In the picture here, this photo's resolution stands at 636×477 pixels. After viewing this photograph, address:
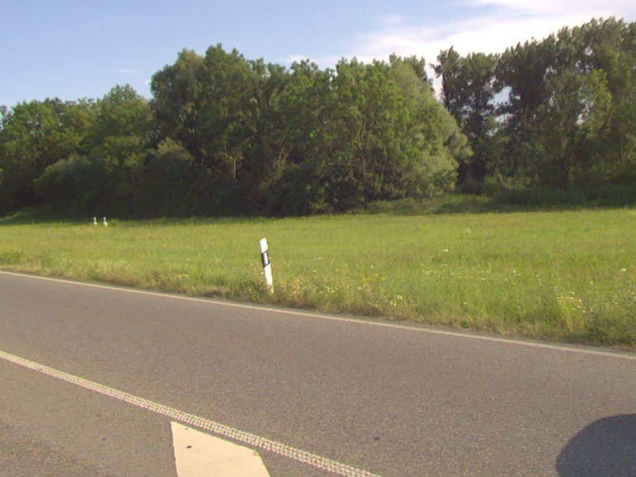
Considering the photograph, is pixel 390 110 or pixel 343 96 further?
pixel 343 96

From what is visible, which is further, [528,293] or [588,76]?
[588,76]

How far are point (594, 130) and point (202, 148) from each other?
36610mm

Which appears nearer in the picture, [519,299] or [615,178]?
[519,299]

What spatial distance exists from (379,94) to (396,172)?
6815 mm

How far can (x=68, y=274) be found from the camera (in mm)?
14730

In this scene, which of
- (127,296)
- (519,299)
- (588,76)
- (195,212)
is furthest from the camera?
(195,212)

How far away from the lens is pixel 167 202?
66.5 metres

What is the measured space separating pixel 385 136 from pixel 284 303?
4692 centimetres

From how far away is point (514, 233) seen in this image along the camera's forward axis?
25.5m

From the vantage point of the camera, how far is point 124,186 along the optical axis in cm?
6953

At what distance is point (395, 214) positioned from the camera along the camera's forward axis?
48.9 metres

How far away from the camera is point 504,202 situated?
45176 millimetres

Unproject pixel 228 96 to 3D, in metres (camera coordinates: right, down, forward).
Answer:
(-8.75, -13.55, 60.00)

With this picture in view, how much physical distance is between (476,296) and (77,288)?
8.12m

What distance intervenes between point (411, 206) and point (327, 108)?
1011 centimetres

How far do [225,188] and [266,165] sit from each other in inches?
229

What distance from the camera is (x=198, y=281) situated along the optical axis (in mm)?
12121

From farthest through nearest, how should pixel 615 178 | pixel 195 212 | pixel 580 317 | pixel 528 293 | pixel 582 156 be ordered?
pixel 195 212
pixel 615 178
pixel 582 156
pixel 528 293
pixel 580 317

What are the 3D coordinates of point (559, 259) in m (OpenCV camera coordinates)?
(5.26, 0.45, 13.41)

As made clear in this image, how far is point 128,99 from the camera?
238 ft

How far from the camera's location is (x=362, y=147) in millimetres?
54005

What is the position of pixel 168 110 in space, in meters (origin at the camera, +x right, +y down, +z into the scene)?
(-17.22, -14.36, 70.65)
